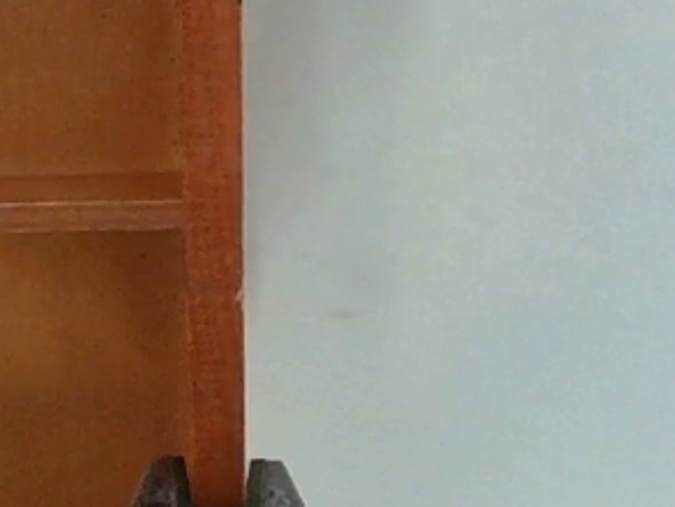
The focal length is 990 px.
Which sits in front relative to the camera, the spot at pixel [79, 220] or the spot at pixel [537, 28]?
=> The spot at pixel [79, 220].
Need depth of the spot at pixel [10, 459] from the camera.
=> 153 mm.
Can you tell how far the spot at pixel [413, 450] is from the camera?
=> 176 mm.
Tell me the distance from the viewpoint to the spot at pixel [581, 298].
=> 177 mm.
